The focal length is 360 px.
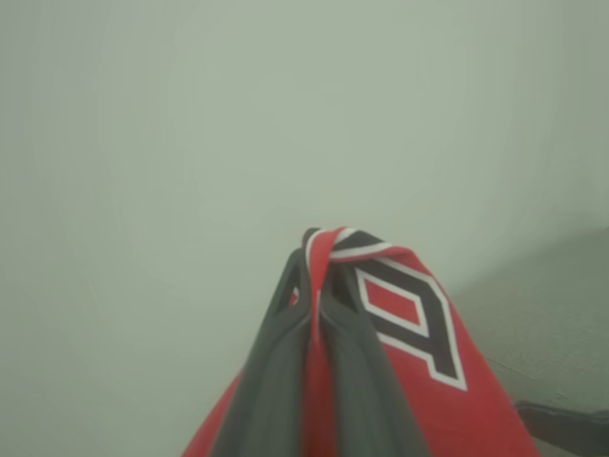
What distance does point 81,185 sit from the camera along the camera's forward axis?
476 millimetres

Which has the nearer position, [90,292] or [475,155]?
[90,292]

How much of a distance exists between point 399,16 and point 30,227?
66.3 cm

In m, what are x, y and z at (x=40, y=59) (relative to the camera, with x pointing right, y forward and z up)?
(-0.315, 0.431, 0.202)

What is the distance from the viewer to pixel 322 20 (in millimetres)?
579

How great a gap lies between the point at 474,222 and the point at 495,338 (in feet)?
1.185

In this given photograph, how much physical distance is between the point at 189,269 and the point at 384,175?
1.294ft

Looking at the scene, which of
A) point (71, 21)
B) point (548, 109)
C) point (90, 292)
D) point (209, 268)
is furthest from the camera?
point (548, 109)

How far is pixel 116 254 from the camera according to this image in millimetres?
512

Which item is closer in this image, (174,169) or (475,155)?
(174,169)

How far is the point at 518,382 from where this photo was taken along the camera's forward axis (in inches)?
18.07

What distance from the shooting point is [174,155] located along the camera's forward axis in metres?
0.521

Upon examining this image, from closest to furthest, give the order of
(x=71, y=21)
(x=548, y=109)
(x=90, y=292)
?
(x=71, y=21) → (x=90, y=292) → (x=548, y=109)

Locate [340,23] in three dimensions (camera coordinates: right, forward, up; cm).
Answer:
(6.1, 59.4, 34.3)

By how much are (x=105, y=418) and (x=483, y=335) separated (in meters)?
0.601

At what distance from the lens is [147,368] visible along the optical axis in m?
0.563

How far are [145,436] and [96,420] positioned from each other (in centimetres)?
8.5

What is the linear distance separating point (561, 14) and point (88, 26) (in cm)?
97.7

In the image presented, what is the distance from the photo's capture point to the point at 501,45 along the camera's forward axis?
741mm

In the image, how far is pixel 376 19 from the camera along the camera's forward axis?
619mm

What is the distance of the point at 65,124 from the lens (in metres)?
0.456

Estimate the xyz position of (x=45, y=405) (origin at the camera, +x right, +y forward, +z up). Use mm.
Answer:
(-365, 505, -250)

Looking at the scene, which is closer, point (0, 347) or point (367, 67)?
point (0, 347)
